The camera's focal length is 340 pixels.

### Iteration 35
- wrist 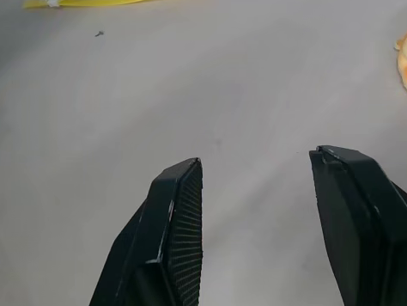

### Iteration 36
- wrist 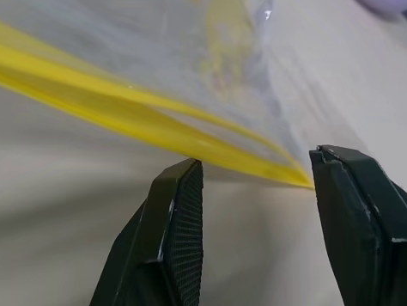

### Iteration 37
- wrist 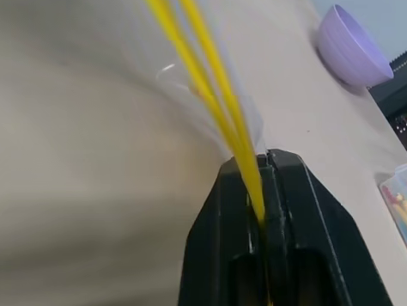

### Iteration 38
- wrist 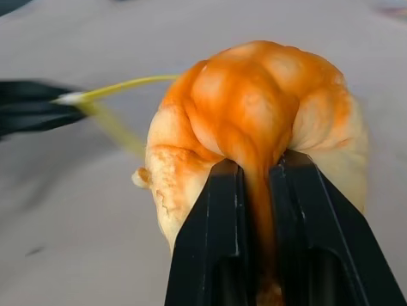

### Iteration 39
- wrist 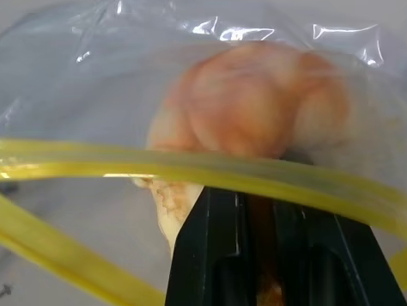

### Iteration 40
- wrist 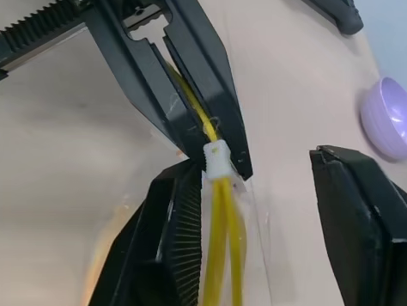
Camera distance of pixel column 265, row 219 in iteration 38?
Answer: Around 7.7 cm.
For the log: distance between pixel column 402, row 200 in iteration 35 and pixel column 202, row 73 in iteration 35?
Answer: ~20.4 cm
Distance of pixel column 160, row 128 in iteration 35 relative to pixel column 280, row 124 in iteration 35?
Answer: 8.2 cm
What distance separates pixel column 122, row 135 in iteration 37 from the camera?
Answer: 13.6 cm or so.
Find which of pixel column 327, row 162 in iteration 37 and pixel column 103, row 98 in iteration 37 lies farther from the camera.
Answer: Pixel column 327, row 162 in iteration 37 is the farther one.
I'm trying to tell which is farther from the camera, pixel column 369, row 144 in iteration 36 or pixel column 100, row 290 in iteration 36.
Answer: Farther: pixel column 369, row 144 in iteration 36
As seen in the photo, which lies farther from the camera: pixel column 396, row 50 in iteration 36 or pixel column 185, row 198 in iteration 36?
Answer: Pixel column 396, row 50 in iteration 36 is deeper.
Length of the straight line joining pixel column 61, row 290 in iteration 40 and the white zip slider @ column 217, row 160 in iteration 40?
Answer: Around 13.8 cm.
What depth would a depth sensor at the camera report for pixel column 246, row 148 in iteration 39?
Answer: Pixel column 246, row 148 in iteration 39 sits about 7.7 cm away.
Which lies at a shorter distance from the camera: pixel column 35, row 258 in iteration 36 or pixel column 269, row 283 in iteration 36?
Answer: Pixel column 35, row 258 in iteration 36 is nearer.
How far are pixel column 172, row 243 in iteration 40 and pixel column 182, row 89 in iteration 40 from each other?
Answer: Looks like 5.2 cm.
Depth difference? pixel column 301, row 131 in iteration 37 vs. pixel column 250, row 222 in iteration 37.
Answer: Around 21.2 cm deeper.
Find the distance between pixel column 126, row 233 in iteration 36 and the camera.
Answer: It's roughly 7.4 cm from the lens.
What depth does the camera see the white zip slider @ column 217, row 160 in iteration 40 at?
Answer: It's roughly 10.2 cm from the lens.
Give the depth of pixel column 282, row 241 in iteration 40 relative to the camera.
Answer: It's 29.0 cm away.
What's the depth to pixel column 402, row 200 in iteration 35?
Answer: Around 6.3 cm.
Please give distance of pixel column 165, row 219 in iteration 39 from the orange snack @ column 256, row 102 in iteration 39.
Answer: 4.2 cm or so.
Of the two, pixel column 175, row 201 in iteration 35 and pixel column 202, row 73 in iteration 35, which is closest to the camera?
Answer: Looks like pixel column 175, row 201 in iteration 35.
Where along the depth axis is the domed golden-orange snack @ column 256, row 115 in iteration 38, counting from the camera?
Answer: The domed golden-orange snack @ column 256, row 115 in iteration 38 sits about 8.7 cm away.
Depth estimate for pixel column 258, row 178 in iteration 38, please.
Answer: Roughly 8.2 cm.
